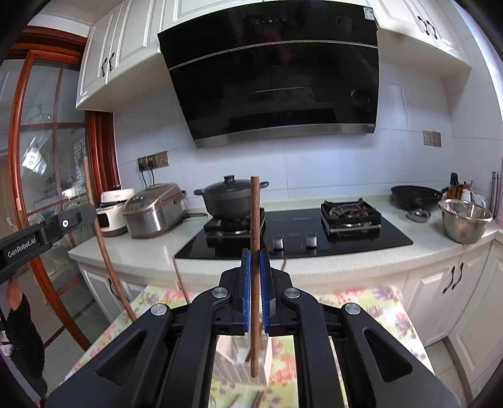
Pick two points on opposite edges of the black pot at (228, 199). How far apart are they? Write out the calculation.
Actual size ≈ 15.8 cm
Edges: (219, 182), (237, 219)
Size in pixels = √((237 − 219)² + (219 − 182)²) = 41 px
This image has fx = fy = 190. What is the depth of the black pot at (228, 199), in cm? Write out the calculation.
Distance = focal length × actual size ÷ size in pixels = 190 × 15.8 ÷ 41 = 73.2 cm
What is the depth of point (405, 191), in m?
0.769
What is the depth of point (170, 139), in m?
1.038
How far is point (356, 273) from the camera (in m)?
0.430
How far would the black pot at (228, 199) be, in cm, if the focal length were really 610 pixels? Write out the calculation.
Distance = focal length × actual size ÷ size in pixels = 610 × 15.8 ÷ 41 = 235.1 cm
